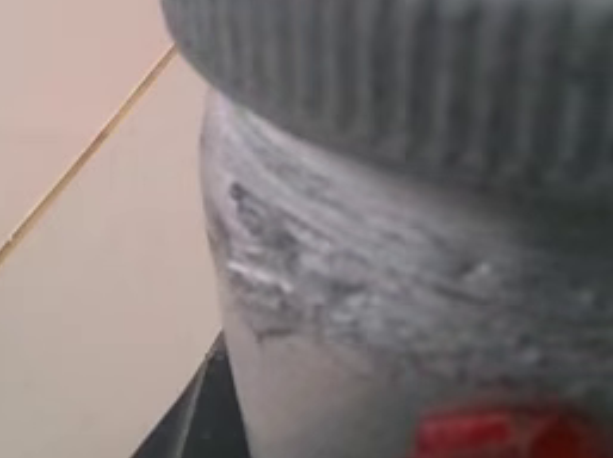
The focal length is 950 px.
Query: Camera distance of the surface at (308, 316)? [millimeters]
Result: 56 millimeters.
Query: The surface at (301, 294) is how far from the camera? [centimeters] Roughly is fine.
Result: 6 centimeters.
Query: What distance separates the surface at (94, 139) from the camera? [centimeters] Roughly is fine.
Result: 47 centimeters.
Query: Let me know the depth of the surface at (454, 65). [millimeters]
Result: 48 millimeters.
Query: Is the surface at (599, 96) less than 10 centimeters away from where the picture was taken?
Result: Yes.
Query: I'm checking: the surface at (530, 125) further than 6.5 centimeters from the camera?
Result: No.
